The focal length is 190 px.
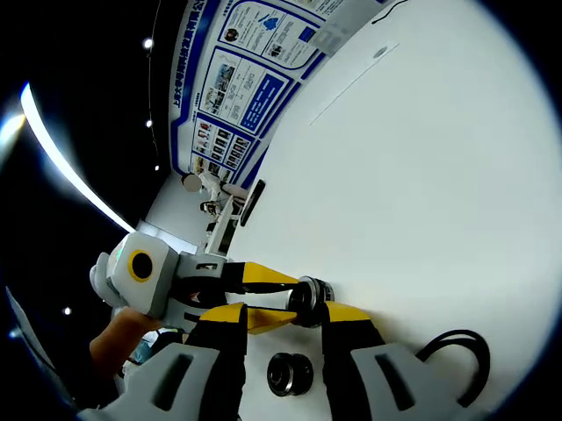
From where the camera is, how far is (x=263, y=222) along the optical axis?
1.296 ft

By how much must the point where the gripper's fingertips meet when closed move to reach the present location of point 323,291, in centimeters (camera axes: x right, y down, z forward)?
(2.5, -0.7, 0.3)

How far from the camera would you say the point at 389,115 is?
0.15m

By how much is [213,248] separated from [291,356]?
1868mm

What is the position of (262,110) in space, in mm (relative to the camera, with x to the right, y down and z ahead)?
(-293, -1397, 2122)

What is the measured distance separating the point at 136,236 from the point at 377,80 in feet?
1.17

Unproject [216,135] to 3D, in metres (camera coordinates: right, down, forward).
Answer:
(-1.089, -1.310, 2.630)

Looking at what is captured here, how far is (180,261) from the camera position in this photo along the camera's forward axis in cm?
16.3

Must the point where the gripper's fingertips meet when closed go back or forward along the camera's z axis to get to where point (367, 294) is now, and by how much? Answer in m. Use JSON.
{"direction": "back", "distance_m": 0.021}

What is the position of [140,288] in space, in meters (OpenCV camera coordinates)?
(-0.122, 0.060, 0.113)

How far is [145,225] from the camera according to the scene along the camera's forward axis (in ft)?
11.16

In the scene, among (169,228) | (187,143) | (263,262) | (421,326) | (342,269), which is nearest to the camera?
(421,326)

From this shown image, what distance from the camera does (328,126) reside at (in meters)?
0.29

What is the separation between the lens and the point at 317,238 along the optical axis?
0.19 meters

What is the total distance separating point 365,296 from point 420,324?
0.148 feet

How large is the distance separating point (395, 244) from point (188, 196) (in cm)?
449.7

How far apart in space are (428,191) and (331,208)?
0.347ft

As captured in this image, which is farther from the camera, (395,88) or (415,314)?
(395,88)

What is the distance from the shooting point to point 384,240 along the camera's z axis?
112mm

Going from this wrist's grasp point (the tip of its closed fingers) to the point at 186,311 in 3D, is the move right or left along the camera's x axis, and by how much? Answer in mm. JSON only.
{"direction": "left", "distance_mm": 91}

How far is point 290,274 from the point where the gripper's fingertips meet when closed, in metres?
0.08

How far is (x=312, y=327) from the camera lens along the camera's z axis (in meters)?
0.13

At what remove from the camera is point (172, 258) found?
146 mm

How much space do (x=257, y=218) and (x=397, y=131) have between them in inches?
14.91

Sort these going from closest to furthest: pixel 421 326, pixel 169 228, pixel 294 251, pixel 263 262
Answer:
pixel 421 326 < pixel 294 251 < pixel 263 262 < pixel 169 228

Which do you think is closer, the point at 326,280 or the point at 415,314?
the point at 415,314

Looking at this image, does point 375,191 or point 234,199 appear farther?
point 234,199
